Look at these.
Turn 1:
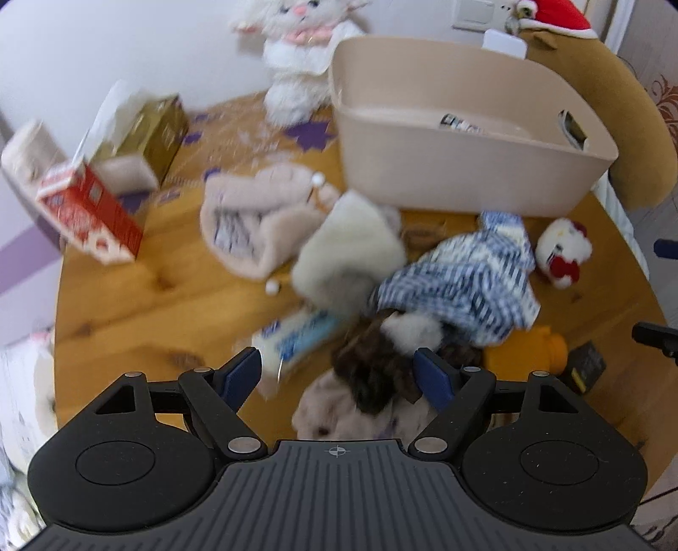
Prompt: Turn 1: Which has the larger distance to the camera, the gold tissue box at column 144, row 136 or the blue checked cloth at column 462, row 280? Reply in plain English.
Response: Depth comparison of the gold tissue box at column 144, row 136 and the blue checked cloth at column 462, row 280: the farther is the gold tissue box.

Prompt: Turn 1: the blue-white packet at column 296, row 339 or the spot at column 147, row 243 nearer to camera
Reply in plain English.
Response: In the comparison between the blue-white packet at column 296, row 339 and the spot at column 147, row 243, the closer to the camera is the blue-white packet at column 296, row 339.

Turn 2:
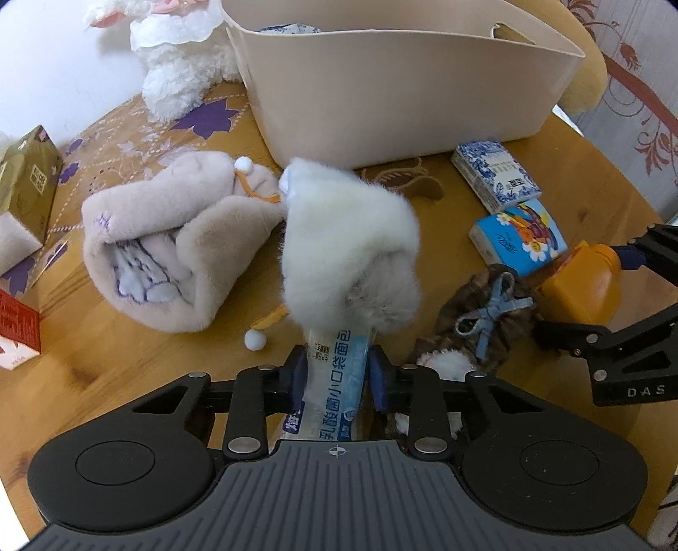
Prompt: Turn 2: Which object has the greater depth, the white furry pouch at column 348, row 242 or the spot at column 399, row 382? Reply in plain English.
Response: Of the white furry pouch at column 348, row 242 and the spot at column 399, row 382, the more remote from the camera is the white furry pouch at column 348, row 242.

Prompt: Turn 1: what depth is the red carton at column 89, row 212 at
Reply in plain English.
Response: Seen from the camera, the red carton at column 89, row 212 lies at a depth of 22.1 cm.

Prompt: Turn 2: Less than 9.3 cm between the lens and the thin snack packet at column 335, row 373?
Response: No.

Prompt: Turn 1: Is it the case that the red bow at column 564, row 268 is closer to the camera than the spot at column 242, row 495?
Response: No.

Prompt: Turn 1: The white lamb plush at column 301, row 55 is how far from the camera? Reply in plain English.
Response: The camera's distance to the white lamb plush at column 301, row 55 comes out to 31.0 cm.

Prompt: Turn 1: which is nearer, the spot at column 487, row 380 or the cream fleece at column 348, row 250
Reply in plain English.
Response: Depth-wise, of the spot at column 487, row 380 and the cream fleece at column 348, row 250, the nearer is the spot at column 487, row 380.

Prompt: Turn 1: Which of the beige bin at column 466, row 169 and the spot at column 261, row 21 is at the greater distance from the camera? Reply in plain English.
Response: Of the beige bin at column 466, row 169 and the spot at column 261, row 21, the one with the larger depth is the spot at column 261, row 21.

